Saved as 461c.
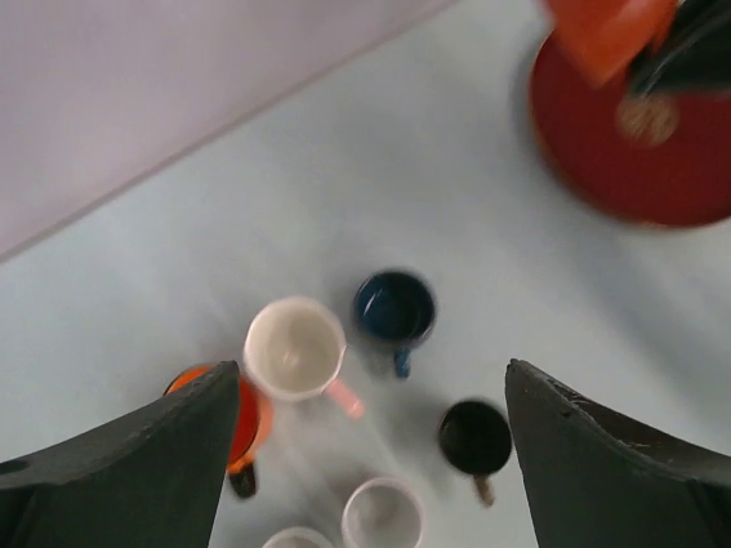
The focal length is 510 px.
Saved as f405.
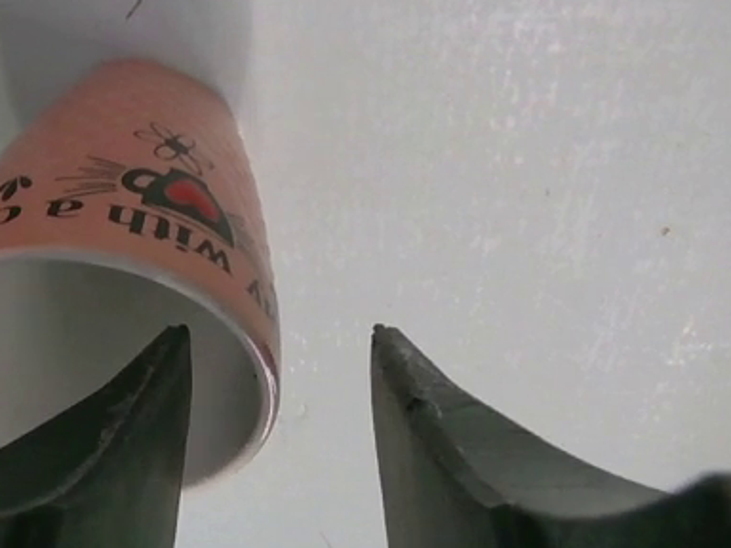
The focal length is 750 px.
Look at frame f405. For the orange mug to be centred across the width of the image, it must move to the right.
